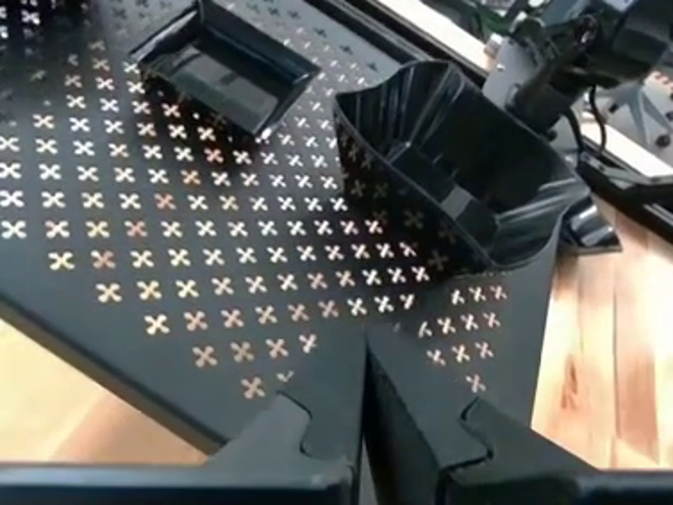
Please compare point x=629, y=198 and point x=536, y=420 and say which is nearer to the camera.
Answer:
point x=536, y=420
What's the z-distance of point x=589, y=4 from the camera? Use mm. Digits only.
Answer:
551
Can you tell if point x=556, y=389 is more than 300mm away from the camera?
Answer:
yes
